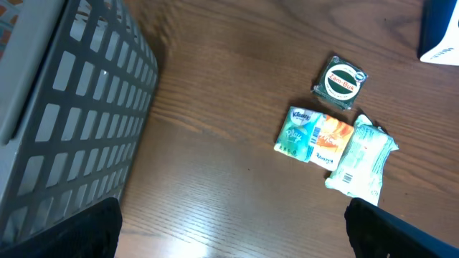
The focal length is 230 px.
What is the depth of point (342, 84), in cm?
35.8
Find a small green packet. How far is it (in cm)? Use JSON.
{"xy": [303, 122], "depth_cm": 34.2}
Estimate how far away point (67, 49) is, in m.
0.154
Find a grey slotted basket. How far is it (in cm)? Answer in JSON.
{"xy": [67, 154], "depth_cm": 18.8}
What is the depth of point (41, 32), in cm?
13.0
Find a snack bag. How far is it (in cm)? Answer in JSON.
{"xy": [337, 131], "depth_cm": 35.1}
